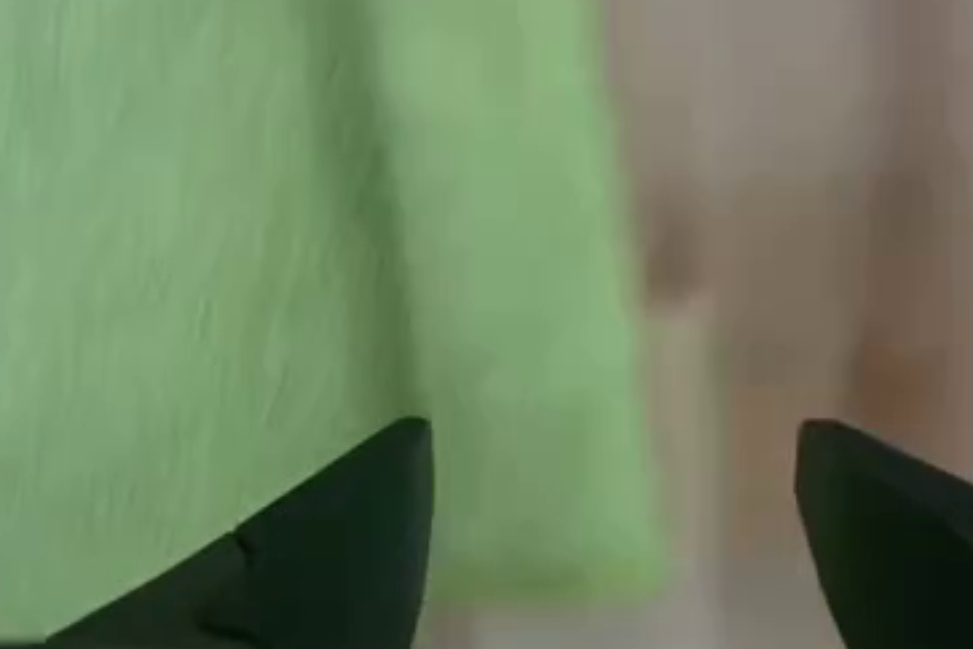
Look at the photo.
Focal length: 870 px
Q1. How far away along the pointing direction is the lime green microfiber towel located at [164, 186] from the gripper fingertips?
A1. About 7.6cm.

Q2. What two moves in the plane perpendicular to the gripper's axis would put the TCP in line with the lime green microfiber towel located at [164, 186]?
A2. Left: 9.1cm; up: 1.9cm.

